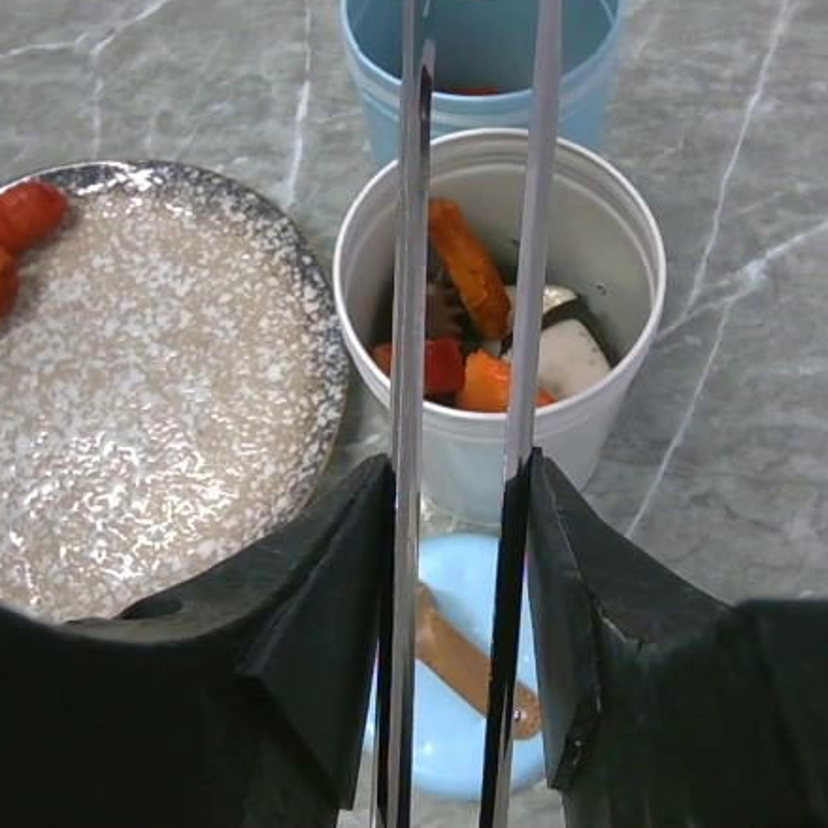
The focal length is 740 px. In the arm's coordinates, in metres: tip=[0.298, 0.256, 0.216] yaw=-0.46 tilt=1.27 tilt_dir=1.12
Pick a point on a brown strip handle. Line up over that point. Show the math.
Brown strip handle: at (464, 659)
Spot straight below the gripper: (489, 591)
Error right in the picture ≈ -0.009 m
Error up in the picture ≈ -0.027 m
Picture right, in the arm's axes = (cos(yaw), sin(yaw)) = (cos(-0.46), sin(-0.46)) = (0.896, -0.444)
Picture up, in the arm's axes = (-sin(yaw), cos(yaw)) = (0.444, 0.896)
Move = error right × picture right + error up × picture up = -0.009 × (0.896, -0.444) + (-0.027) × (0.444, 0.896) = (-0.020, -0.020) m
Target = tip + move = (0.298, 0.256) + (-0.020, -0.020) = (0.278, 0.236) m
Length of the move = √((-0.020)² + (-0.020)²) = 0.028 m
Lined up already (within 0.02 m)? 0.028 ≥ 0.02, so no
